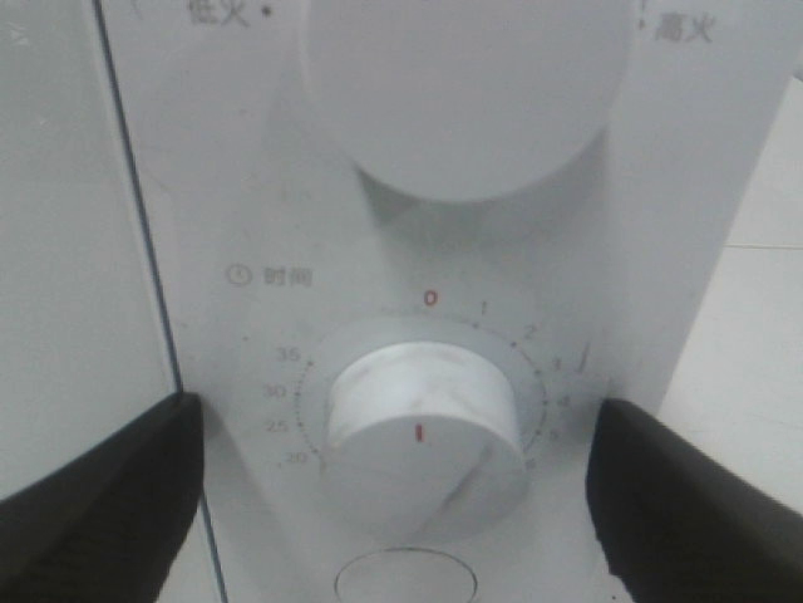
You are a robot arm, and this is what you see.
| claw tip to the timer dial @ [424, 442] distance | 0.019m |
